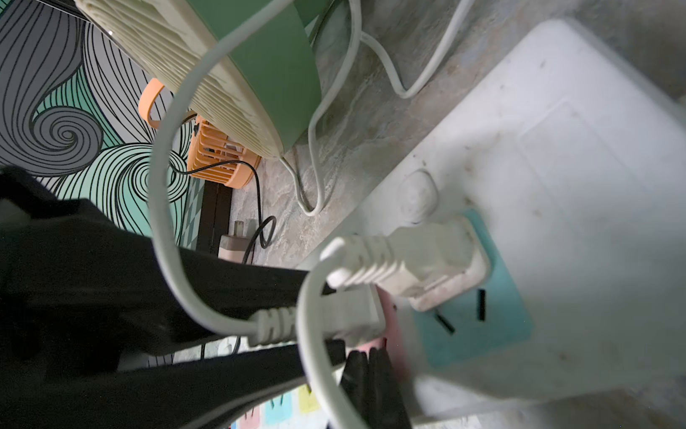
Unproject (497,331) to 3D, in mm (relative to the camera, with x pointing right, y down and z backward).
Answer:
(44, 30, -78)

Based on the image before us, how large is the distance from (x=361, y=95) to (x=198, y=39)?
0.109 metres

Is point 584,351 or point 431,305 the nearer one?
point 584,351

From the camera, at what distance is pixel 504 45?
0.113m

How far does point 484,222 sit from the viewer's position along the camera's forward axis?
8.2cm

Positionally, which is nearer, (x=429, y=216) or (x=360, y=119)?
(x=429, y=216)

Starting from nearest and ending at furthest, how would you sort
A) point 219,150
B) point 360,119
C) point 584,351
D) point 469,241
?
point 584,351
point 469,241
point 360,119
point 219,150

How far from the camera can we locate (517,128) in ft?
0.245

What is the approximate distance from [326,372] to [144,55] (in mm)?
188

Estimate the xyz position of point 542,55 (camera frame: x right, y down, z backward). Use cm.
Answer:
(5.4, -4.0, -7.1)

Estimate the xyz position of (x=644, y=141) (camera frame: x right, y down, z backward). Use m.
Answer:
(0.062, -0.014, -0.053)

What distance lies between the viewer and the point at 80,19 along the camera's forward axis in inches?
21.83

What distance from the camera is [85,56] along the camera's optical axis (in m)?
0.562

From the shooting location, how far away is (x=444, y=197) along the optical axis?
0.095m

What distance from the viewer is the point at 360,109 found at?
199 mm

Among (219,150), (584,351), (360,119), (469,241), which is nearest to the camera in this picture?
(584,351)

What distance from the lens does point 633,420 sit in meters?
0.072

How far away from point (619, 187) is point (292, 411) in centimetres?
17.3

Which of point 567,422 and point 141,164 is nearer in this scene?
point 567,422

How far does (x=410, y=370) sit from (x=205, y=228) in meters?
0.376

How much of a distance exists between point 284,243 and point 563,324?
0.230 meters

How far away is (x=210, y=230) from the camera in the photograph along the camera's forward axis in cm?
41.1
